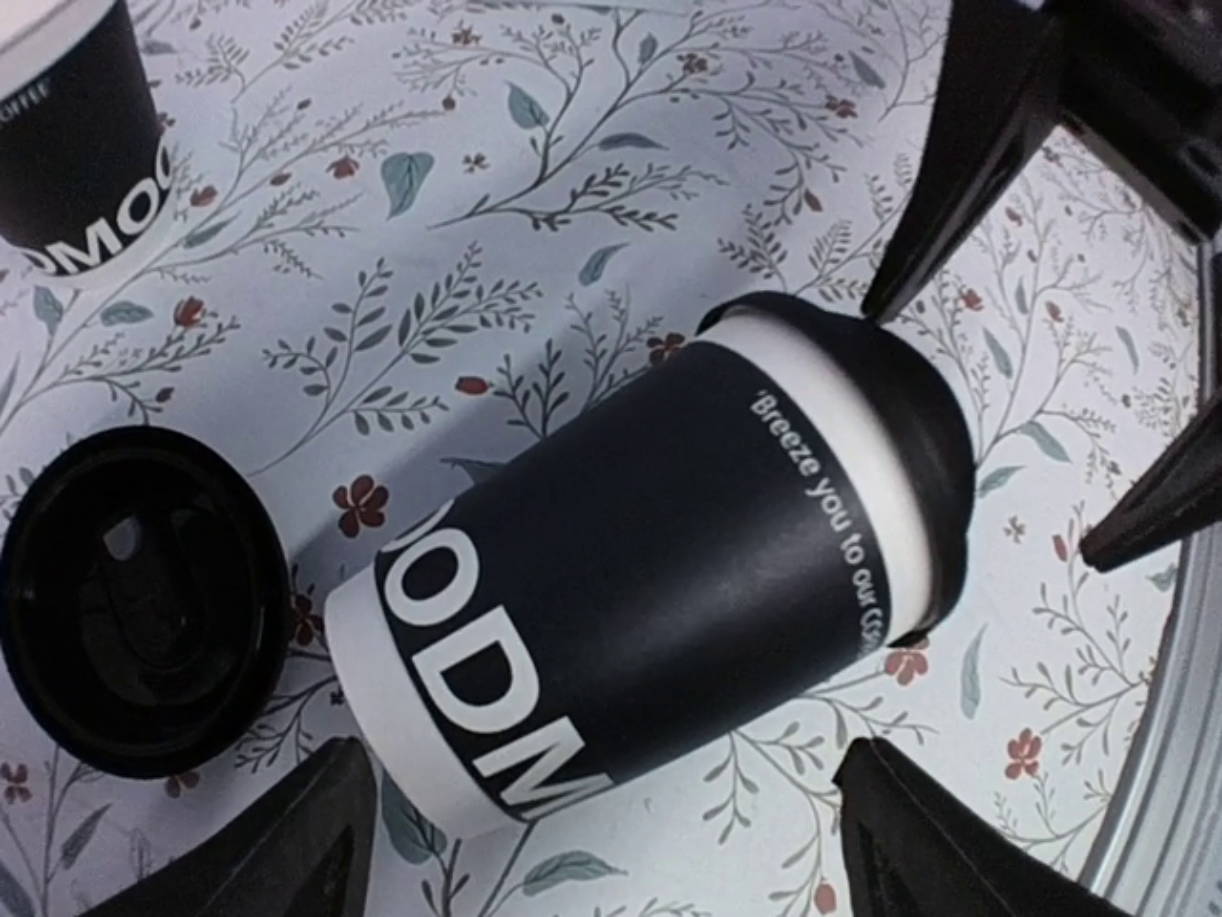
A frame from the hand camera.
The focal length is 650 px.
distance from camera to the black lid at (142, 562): 0.146 meters.
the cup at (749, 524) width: 0.065 meters.
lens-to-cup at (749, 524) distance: 0.103 meters.
